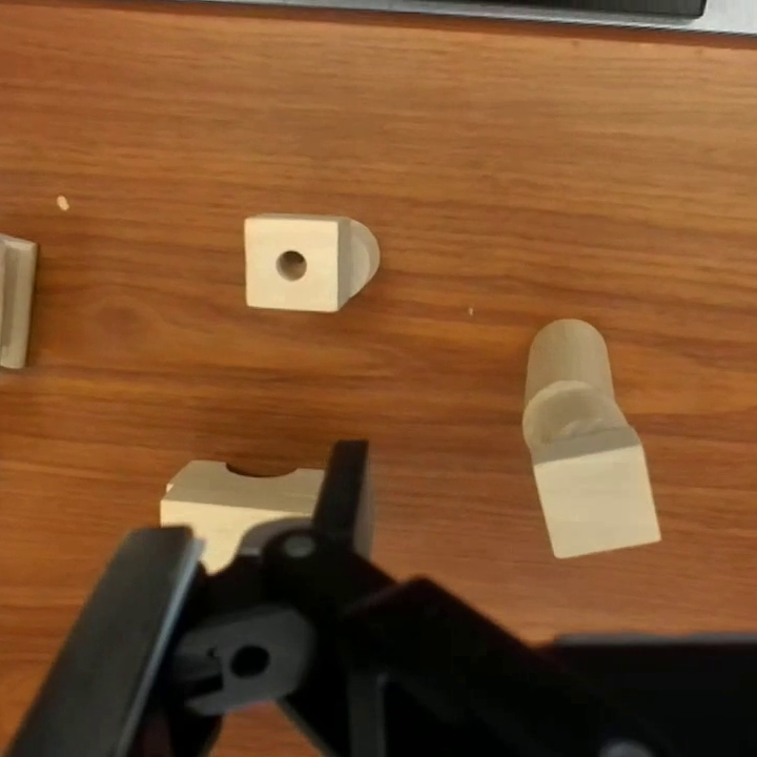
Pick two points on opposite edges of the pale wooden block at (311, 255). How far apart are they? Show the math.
Actual size ≈ 3.1 cm
Opposite edges: (311, 216), (311, 310)
Apparent size = 310 - 216 = 94 px
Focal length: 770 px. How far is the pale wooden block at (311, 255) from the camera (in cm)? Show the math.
Depth = focal length * actual size / apparent size = 770 * 3.1 / 94 = 25.4 cm
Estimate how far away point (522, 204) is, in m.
0.299
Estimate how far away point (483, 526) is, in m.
0.334
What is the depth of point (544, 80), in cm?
28.8
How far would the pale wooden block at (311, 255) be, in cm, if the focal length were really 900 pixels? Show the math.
Depth = focal length * actual size / apparent size = 900 * 3.1 / 94 = 29.7 cm
